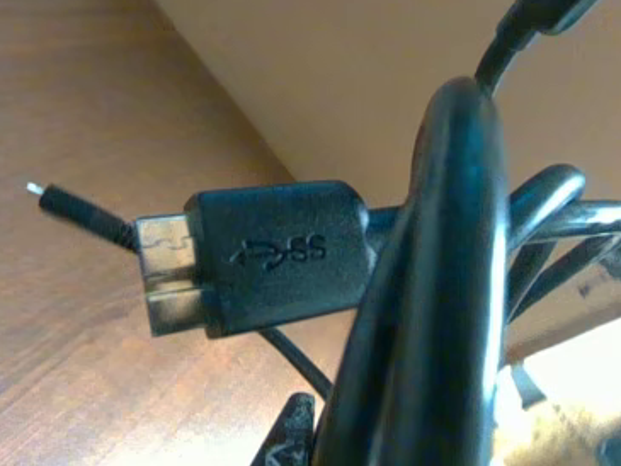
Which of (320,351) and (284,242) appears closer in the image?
(284,242)

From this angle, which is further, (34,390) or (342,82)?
(342,82)

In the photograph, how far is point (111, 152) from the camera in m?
0.597

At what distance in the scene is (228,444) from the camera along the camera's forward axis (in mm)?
506

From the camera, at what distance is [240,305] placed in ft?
0.366

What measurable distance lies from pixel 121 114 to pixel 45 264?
0.790 feet

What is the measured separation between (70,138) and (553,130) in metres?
0.592

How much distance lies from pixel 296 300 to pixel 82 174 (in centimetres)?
49.4

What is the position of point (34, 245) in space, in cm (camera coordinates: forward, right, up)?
(46.9, -22.8, -1.1)

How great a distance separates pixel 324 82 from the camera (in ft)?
2.665

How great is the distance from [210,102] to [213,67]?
0.293ft

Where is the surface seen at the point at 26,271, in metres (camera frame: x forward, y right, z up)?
(0.452, -0.226, -0.030)

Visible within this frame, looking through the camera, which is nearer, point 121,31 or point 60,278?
point 60,278

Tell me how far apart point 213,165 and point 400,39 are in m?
0.309

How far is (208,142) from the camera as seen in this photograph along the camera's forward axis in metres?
0.748

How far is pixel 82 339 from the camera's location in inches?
17.95

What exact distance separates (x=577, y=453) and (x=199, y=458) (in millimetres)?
2636

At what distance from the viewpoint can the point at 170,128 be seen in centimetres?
70.1

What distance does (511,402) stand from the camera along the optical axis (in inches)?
102.35

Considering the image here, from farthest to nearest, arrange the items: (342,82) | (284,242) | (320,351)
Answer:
1. (342,82)
2. (320,351)
3. (284,242)

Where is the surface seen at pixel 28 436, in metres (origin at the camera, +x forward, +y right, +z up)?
(0.386, -0.192, -0.139)

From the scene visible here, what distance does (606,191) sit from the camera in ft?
2.384

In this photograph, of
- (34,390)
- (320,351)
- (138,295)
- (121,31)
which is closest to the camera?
(34,390)
